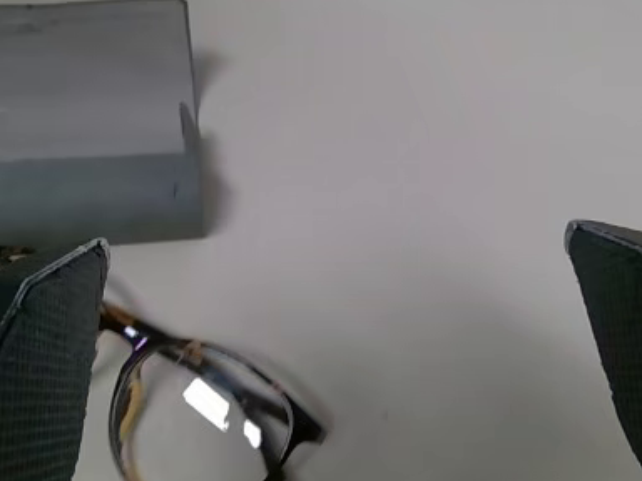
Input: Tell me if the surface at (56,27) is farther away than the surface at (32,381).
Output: yep
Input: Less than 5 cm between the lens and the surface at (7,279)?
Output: nope
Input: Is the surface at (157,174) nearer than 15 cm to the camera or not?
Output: nope
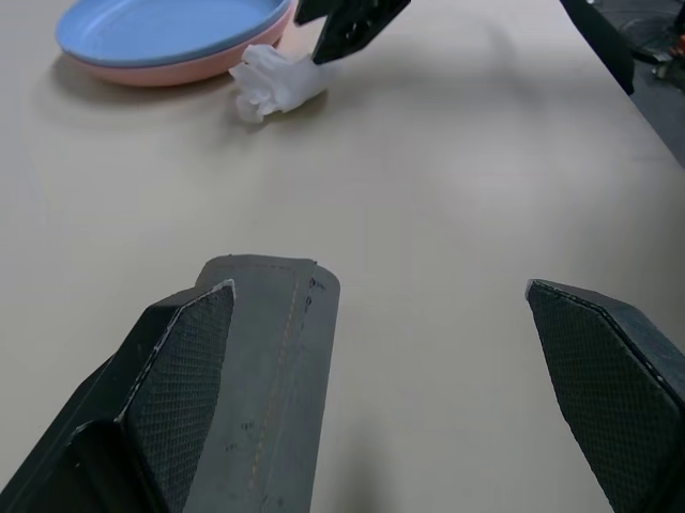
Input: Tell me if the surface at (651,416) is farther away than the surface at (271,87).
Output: nope
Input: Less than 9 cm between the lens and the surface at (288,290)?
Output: nope
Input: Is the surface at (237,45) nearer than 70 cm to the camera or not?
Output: yep
